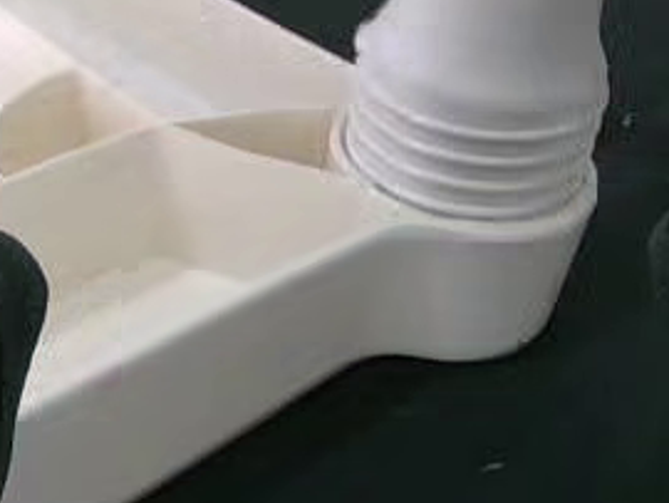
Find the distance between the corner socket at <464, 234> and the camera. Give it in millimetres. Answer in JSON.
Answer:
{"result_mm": 216}
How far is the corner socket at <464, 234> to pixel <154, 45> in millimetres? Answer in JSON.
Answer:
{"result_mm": 152}
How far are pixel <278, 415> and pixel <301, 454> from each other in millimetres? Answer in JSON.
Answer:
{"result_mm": 10}
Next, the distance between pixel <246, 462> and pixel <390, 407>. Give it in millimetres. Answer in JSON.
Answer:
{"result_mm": 35}
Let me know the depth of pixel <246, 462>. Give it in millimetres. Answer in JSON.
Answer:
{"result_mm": 209}
